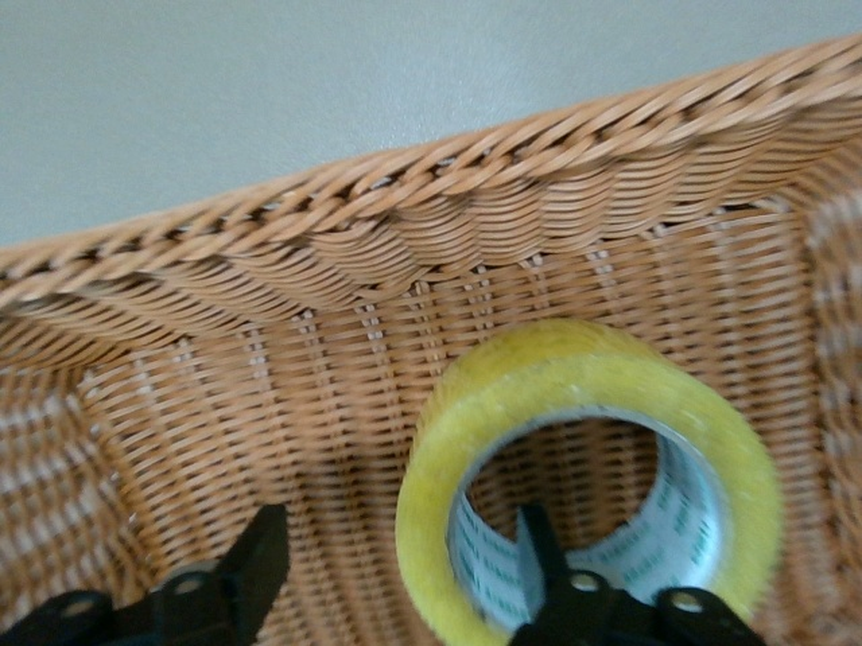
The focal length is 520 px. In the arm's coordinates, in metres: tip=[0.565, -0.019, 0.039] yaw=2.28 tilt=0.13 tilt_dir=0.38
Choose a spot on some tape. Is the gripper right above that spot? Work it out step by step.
Tape: at (578, 360)
Where the gripper would land: (402, 526)
Gap right in the picture ≈ 0.050 m
Gap up in the picture ≈ 0.057 m
Picture right, in the arm's axes = (cos(yaw), sin(yaw)) = (cos(2.28), sin(2.28)) = (-0.651, 0.759)
Picture up, in the arm's axes = (-sin(yaw), cos(yaw)) = (-0.759, -0.651)
Move = gap right · picture right + gap up · picture up = 0.050 · (-0.651, 0.759) + 0.057 · (-0.759, -0.651) = (-0.076, 0.001) m
New position = tip + move = (0.565, -0.019) + (-0.076, 0.001) = (0.489, -0.018) m
Distance to move = √((-0.076)² + 0.001²) = 0.076 m
Lined up (within 0.02 m)? 0.076 ≥ 0.02, so no
